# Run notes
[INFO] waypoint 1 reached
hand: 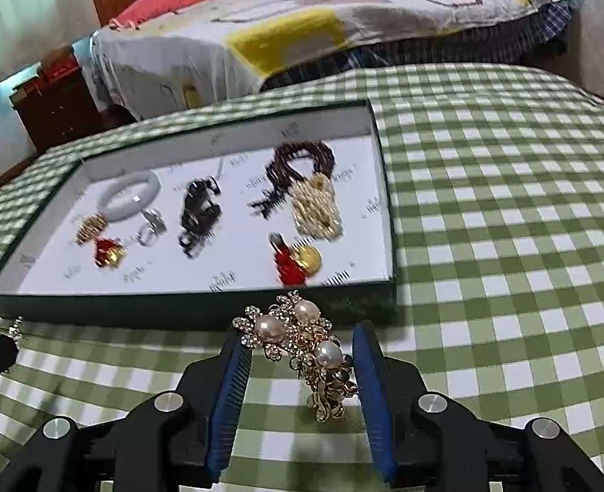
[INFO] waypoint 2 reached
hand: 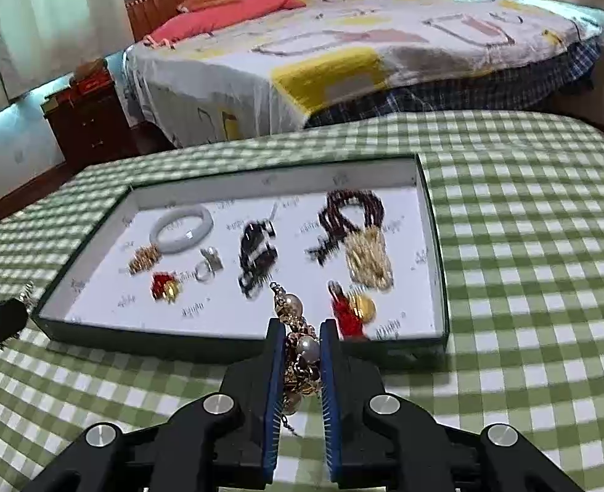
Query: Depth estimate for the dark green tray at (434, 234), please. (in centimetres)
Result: 25.3
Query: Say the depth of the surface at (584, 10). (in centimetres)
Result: 98.6
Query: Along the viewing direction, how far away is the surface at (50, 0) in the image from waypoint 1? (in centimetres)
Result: 156.5
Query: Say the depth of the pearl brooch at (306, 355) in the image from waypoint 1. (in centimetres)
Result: 13.2
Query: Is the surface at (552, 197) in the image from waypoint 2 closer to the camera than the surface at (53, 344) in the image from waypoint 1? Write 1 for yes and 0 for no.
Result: 0
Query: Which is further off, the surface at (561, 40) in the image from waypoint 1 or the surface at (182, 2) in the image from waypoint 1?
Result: surface at (182, 2) in the image from waypoint 1
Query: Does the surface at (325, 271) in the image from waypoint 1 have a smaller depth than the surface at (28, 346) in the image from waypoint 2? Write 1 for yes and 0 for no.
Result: 1
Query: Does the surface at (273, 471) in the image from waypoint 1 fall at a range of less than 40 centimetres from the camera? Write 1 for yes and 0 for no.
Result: 1
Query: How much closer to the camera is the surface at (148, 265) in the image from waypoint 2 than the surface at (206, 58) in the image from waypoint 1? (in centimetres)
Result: 25.2
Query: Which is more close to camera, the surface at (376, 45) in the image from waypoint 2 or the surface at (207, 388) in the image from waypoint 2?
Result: surface at (207, 388) in the image from waypoint 2
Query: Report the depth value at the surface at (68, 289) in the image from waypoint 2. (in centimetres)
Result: 31.6
